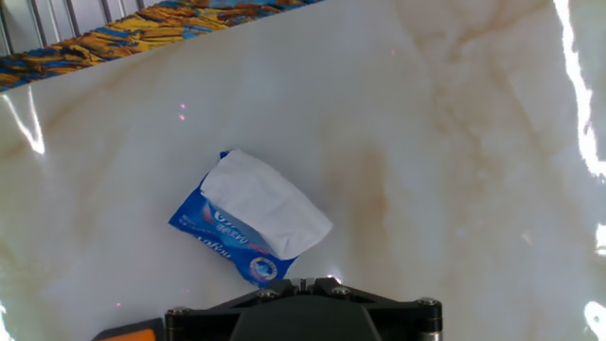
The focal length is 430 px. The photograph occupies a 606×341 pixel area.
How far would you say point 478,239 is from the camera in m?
0.491

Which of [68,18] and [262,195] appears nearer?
[262,195]

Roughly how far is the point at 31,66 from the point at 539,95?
1.854ft

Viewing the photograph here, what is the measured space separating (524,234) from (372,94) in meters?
0.235

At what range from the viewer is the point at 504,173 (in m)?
0.484

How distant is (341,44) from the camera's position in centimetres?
47.5

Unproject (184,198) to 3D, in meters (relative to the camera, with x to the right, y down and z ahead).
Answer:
(-0.140, 0.025, 0.490)

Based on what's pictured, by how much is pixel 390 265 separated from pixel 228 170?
8.45 inches

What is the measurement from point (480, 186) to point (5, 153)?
54.3 cm

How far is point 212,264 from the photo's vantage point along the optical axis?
1.626 ft

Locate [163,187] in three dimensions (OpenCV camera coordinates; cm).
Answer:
(-16.4, 1.2, 49.0)

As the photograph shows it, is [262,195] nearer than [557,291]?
Yes

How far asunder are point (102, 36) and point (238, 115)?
6.79 inches

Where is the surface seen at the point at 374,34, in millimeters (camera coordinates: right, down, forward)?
(75, -157, 473)

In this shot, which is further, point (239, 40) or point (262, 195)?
point (239, 40)

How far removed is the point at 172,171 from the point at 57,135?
13.6cm

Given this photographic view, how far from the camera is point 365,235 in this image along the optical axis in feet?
1.613

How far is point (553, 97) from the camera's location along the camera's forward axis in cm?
47.5

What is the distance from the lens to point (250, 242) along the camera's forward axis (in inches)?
17.04

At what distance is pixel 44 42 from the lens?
0.481m

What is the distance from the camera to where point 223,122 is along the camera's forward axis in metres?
0.483
